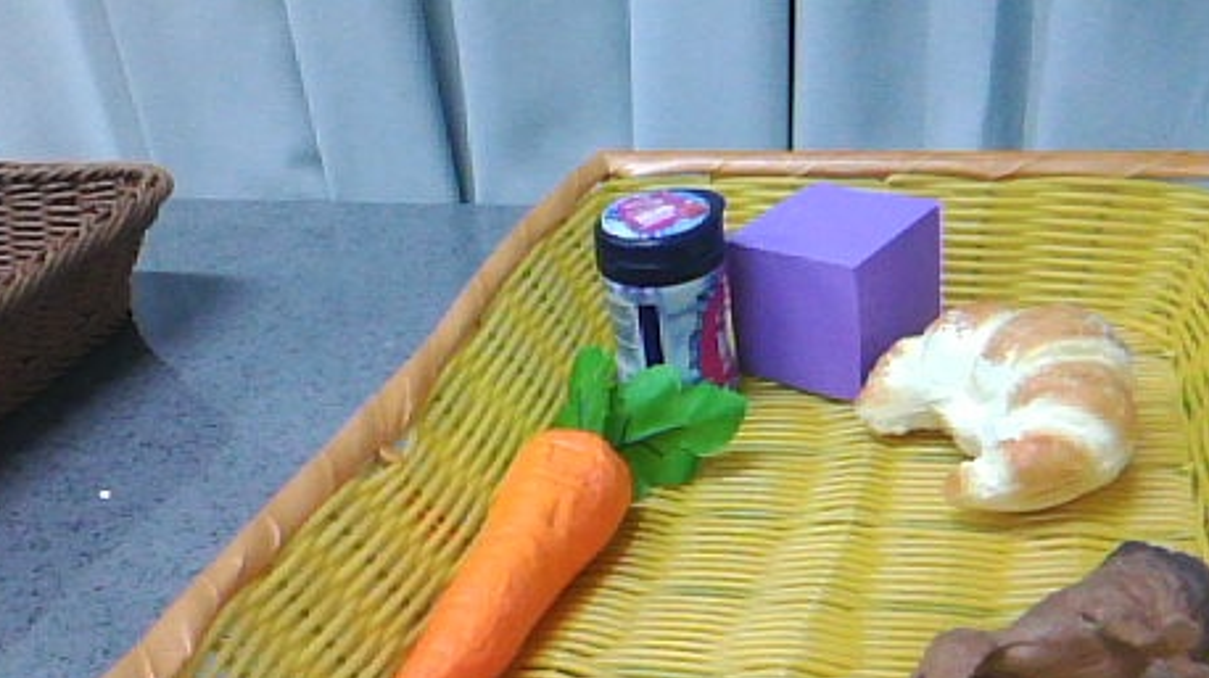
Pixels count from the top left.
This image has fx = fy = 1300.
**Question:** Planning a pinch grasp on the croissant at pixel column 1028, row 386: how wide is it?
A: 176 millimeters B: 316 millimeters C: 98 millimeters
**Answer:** C

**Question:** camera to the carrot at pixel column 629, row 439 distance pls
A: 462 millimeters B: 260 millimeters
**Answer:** A

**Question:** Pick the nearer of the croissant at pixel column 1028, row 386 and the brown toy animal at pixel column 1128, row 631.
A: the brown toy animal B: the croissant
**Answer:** A

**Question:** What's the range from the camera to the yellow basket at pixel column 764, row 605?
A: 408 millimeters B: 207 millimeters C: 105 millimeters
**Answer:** A

